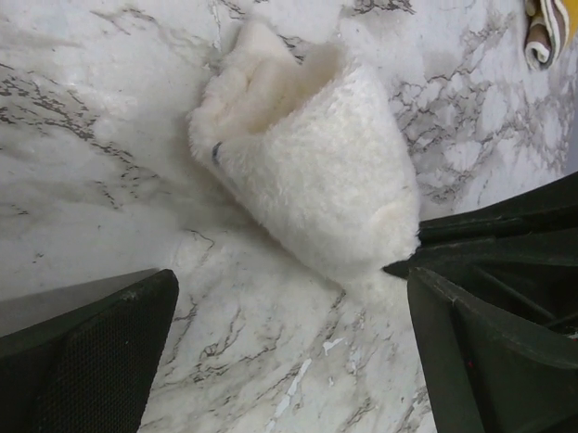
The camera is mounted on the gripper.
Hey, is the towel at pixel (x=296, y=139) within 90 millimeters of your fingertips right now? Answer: yes
